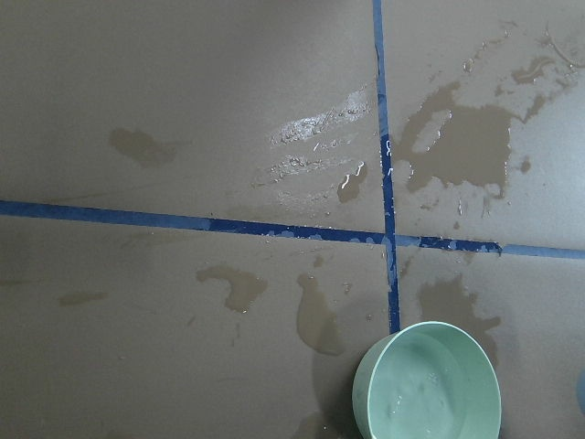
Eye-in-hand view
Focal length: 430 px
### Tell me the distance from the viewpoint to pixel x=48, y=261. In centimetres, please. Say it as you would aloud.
Twenty-eight centimetres

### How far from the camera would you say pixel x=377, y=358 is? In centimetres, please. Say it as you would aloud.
Thirty-one centimetres

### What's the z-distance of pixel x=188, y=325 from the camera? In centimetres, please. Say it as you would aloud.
Thirty centimetres

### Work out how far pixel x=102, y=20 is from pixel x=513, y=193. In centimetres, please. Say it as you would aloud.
Forty-one centimetres

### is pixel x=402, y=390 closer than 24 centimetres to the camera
No

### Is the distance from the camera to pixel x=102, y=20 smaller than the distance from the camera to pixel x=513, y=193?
Yes

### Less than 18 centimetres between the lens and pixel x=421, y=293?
No

